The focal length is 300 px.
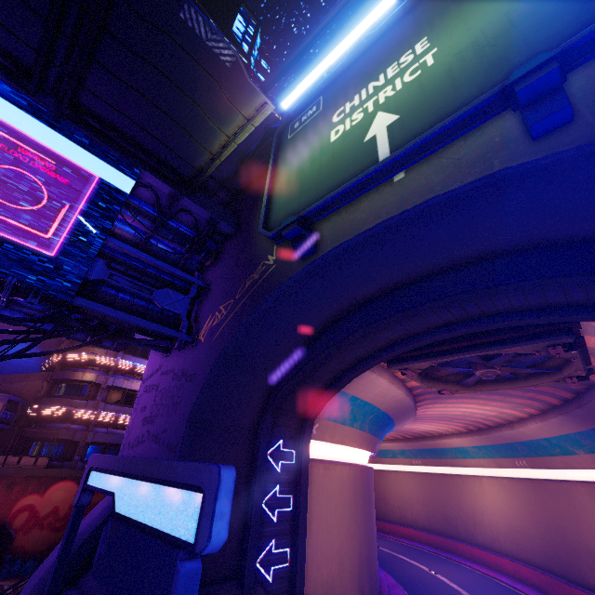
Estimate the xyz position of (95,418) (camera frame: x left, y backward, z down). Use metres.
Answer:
(17.34, -25.52, 10.41)

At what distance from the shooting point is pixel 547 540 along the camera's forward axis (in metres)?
23.7

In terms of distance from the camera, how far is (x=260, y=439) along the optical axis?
9.91 m

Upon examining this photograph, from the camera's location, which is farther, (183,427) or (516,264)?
(183,427)

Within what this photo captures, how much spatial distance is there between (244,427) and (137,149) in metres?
9.42

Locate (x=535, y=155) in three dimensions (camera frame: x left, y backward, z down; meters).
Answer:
(-3.73, -4.65, -2.22)

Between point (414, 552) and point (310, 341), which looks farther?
point (414, 552)

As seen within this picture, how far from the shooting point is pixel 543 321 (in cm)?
780

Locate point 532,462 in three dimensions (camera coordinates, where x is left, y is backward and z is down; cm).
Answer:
(-1971, -2498, 1386)

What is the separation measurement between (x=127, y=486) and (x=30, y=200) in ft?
23.4

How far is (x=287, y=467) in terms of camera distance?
1067cm

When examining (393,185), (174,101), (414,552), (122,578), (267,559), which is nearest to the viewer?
(122,578)

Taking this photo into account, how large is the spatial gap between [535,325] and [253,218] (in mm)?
9606

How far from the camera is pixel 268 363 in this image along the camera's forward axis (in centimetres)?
995

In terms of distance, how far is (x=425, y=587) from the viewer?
902 inches

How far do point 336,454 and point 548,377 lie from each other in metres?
9.66

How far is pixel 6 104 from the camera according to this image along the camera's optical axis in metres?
7.11

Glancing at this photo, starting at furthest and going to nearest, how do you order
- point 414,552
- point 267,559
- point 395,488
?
point 395,488 > point 414,552 > point 267,559

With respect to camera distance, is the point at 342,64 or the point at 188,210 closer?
the point at 342,64

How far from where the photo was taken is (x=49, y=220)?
7.62 metres

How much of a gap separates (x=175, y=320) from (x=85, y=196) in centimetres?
450

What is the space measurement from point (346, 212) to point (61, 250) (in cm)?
743

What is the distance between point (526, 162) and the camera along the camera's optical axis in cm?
472
